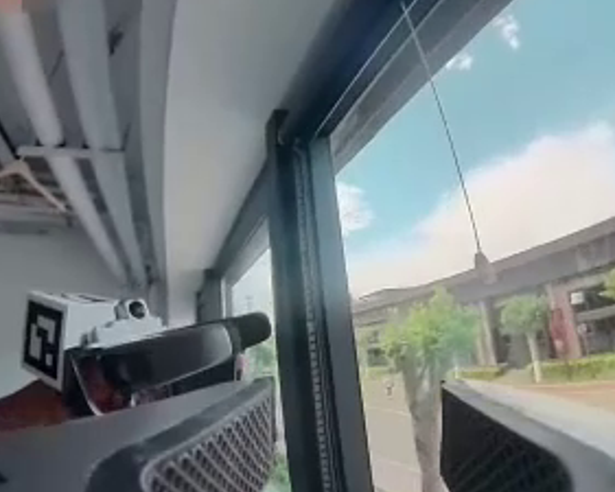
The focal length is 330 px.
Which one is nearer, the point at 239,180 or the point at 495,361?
the point at 495,361

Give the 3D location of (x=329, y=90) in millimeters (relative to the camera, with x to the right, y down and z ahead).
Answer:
(33, -260, 520)

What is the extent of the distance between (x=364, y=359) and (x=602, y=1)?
549mm

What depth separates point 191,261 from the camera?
189.4 cm

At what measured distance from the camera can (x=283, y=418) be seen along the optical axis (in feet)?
1.81

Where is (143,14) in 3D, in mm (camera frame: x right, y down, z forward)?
(-390, -520, 629)

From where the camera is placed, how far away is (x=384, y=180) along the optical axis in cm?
46.6

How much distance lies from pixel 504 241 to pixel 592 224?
0.09 meters

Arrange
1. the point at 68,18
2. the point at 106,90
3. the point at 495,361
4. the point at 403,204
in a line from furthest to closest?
1. the point at 106,90
2. the point at 68,18
3. the point at 403,204
4. the point at 495,361

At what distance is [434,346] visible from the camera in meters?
0.39

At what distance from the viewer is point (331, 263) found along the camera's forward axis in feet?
1.86

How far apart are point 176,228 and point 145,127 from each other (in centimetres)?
44.4

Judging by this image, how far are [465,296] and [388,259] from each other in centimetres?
13.9

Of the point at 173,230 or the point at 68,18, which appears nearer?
the point at 68,18

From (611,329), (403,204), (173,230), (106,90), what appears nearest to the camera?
(611,329)

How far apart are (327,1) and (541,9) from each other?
0.32m

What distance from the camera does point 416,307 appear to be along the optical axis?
0.42 meters

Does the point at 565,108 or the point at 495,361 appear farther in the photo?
the point at 495,361

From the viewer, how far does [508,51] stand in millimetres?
267

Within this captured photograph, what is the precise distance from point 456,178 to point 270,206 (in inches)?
15.25

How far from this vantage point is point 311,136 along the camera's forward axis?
23.96 inches

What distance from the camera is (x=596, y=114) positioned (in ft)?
0.66

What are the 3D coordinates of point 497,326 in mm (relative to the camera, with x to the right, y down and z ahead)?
(200, 89, 315)
